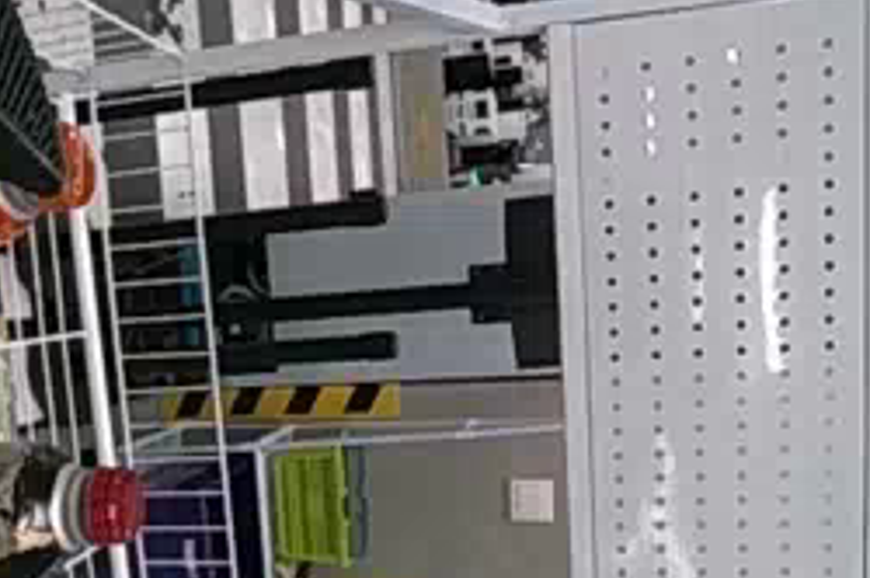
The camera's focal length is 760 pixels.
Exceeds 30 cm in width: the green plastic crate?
no
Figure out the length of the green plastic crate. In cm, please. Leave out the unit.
29.3
